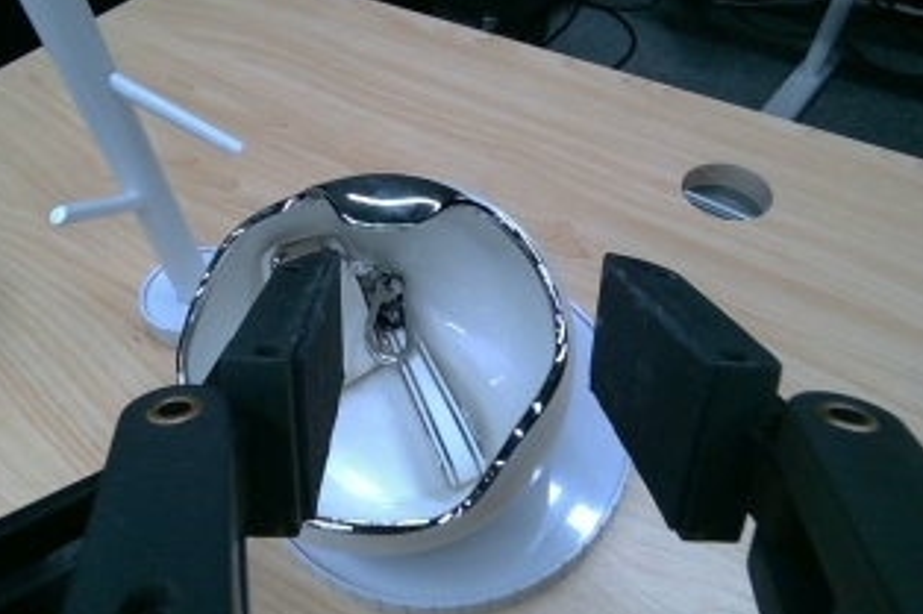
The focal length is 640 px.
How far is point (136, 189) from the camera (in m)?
0.272
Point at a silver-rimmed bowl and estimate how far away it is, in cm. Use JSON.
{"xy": [457, 386], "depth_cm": 26.2}
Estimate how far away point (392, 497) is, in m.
0.245
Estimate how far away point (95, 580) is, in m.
0.048
